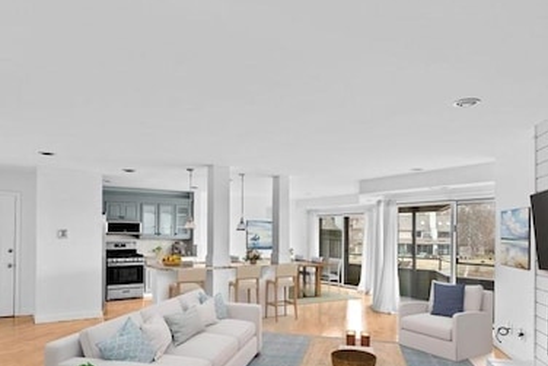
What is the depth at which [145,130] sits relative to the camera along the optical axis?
173 inches

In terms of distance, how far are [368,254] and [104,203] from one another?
609cm

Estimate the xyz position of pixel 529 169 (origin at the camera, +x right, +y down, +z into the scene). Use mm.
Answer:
(2637, -120, 4332)

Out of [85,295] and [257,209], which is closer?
[85,295]

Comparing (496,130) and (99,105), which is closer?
(99,105)

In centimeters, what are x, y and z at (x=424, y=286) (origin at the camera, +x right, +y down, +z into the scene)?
(295, 204, 798)

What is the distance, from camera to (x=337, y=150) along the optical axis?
529 centimetres

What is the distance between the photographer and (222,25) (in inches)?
90.2

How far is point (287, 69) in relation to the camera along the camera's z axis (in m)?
2.83

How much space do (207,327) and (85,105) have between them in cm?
238

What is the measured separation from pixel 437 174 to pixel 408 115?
3328 mm

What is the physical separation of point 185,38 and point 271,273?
543cm

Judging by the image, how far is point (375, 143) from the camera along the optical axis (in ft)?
15.9

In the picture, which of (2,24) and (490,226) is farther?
(490,226)

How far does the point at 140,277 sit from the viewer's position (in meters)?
8.85

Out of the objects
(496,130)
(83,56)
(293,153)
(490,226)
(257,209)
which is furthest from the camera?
(257,209)

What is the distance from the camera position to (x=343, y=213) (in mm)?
10829

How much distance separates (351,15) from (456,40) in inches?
26.2

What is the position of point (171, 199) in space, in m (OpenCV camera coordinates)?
(-2.39, 0.41, 9.88)

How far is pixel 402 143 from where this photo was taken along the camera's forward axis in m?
4.86

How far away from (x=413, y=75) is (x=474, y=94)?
696 mm

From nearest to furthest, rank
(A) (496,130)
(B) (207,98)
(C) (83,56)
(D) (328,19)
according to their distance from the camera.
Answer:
(D) (328,19) → (C) (83,56) → (B) (207,98) → (A) (496,130)

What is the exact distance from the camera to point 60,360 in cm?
273
